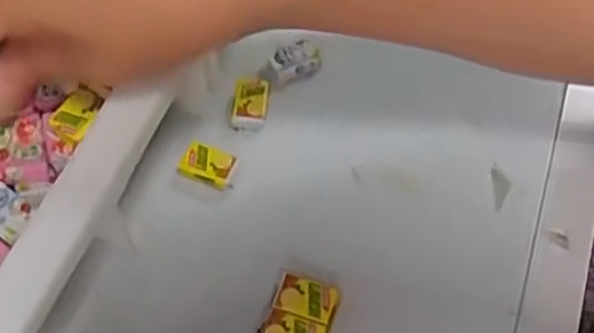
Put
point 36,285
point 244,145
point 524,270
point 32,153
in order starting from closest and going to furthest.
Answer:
point 36,285
point 32,153
point 524,270
point 244,145

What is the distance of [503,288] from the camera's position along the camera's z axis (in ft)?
1.024

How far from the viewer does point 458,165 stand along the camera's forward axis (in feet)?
1.130

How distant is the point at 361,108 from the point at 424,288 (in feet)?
0.319

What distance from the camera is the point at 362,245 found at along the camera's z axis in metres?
0.323

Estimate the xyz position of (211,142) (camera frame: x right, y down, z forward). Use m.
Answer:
(-0.042, -0.012, 0.348)

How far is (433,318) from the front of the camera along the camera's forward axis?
307 millimetres

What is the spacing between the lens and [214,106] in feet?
1.175

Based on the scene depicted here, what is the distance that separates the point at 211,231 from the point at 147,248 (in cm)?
3.0

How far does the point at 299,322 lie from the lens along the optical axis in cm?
29.6

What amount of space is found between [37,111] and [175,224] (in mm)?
79

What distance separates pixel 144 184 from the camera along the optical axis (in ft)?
1.099

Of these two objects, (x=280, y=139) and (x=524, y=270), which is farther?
(x=280, y=139)

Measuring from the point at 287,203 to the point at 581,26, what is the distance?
0.477 ft

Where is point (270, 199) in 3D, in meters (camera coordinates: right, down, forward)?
(-0.012, 0.016, 0.332)

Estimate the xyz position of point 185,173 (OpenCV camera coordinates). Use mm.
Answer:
(-53, 3, 335)

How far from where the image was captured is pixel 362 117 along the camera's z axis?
1.169ft

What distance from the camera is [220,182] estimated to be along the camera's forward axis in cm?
33.3

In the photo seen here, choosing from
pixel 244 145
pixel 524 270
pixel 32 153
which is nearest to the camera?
pixel 32 153

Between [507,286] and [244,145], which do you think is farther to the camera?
[244,145]

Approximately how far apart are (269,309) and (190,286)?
3.8 cm

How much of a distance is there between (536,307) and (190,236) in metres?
0.154

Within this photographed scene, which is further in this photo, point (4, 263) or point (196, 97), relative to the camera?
point (196, 97)
